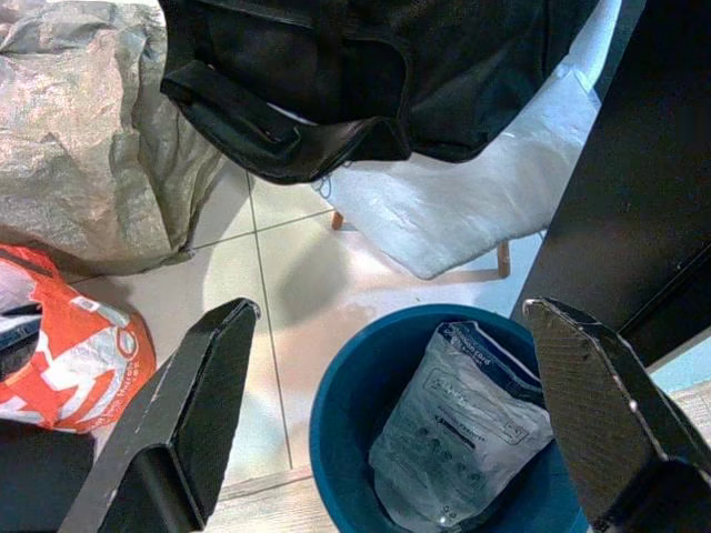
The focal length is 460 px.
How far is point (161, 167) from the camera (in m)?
0.882
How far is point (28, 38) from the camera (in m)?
0.858
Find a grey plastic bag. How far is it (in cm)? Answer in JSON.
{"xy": [461, 416], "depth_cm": 61.4}
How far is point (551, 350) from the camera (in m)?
0.100
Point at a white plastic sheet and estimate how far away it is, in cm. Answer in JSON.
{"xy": [467, 212], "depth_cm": 61.1}
